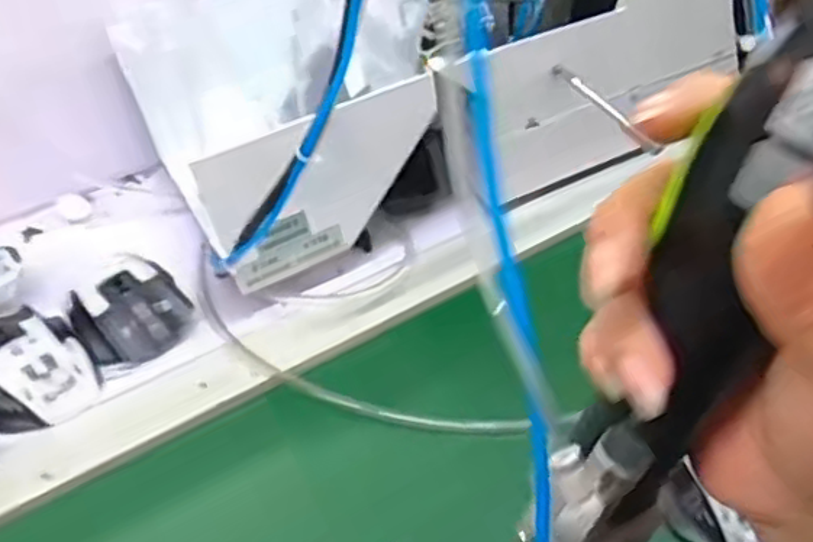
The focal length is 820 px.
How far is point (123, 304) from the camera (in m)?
0.58
